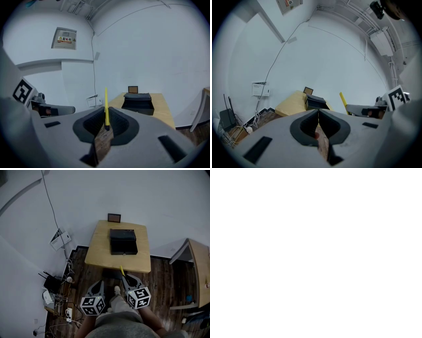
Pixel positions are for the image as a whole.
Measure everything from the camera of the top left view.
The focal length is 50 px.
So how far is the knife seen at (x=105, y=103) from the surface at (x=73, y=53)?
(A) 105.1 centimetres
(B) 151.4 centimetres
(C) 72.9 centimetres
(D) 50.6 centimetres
A
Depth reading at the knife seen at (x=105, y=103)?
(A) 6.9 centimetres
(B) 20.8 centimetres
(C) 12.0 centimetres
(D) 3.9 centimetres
C
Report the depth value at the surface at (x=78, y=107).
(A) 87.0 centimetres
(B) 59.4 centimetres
A
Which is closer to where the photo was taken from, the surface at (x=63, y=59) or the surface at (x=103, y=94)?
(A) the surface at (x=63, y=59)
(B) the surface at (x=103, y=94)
A
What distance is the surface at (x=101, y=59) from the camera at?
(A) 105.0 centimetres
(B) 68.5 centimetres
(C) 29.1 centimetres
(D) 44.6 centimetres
A
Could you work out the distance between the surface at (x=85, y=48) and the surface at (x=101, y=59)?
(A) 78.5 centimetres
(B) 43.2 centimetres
B
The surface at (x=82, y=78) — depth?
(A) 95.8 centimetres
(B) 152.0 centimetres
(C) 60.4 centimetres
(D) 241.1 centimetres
A
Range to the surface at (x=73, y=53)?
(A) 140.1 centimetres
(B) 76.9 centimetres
B
